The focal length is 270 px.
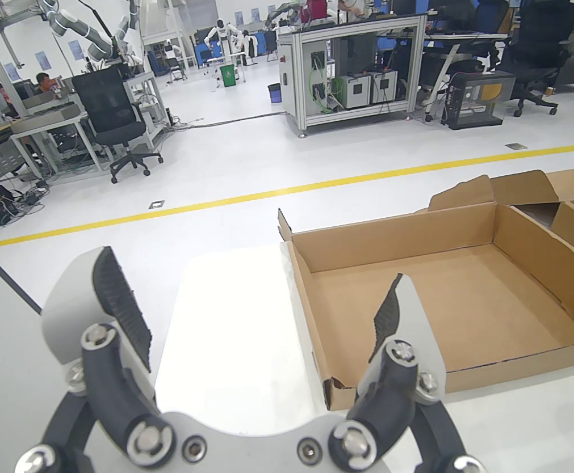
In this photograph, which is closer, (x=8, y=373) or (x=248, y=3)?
(x=8, y=373)

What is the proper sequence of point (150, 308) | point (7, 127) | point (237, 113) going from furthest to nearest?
point (237, 113) → point (7, 127) → point (150, 308)

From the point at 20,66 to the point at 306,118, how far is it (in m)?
4.247

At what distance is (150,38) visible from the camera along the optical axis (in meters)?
5.734

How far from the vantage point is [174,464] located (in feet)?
0.161

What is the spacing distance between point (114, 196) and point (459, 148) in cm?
308.2

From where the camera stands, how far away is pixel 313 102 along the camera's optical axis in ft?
10.000

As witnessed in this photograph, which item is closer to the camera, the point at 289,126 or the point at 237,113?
the point at 289,126

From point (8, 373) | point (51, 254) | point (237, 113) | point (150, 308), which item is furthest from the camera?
point (237, 113)

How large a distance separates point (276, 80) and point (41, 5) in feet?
12.056

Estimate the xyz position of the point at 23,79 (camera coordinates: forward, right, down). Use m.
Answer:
(3.614, -3.980, -2.452)

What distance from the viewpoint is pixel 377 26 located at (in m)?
2.717

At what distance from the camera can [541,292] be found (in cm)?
36.0

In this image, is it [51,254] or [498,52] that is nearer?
[51,254]

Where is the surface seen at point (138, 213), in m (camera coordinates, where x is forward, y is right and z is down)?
(2.103, -1.208, -0.196)

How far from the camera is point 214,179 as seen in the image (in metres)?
2.459

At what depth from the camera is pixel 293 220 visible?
71.32 inches

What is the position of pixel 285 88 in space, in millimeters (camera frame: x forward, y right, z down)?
(3176, -17, -1653)

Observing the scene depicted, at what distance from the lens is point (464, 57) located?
2920mm

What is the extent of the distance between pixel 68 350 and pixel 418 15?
3600 millimetres

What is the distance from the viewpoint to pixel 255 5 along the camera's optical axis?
5801mm

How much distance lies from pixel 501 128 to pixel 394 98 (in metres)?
1.046

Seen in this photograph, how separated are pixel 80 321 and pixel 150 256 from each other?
175.3 centimetres
